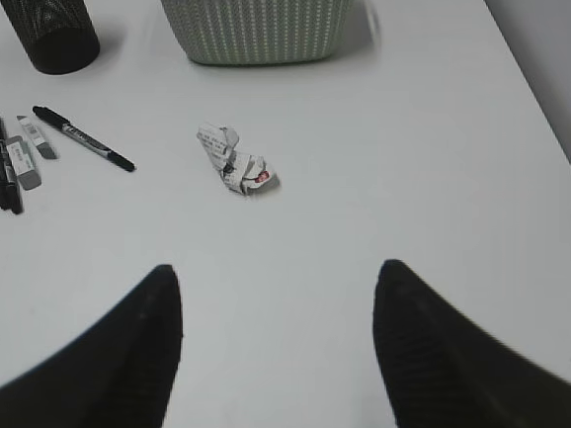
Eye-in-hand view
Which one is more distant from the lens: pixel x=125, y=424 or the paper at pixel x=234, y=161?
The paper at pixel x=234, y=161 sits farther back.
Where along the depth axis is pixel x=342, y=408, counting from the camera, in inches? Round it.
About 12 inches from the camera.
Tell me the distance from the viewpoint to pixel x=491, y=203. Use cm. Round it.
The camera is 40 centimeters from pixel x=491, y=203.
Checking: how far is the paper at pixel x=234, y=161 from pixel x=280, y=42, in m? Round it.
About 0.15 meters apart.
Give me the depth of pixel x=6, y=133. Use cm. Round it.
I'd estimate 47 centimeters.
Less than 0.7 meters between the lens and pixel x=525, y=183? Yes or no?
yes
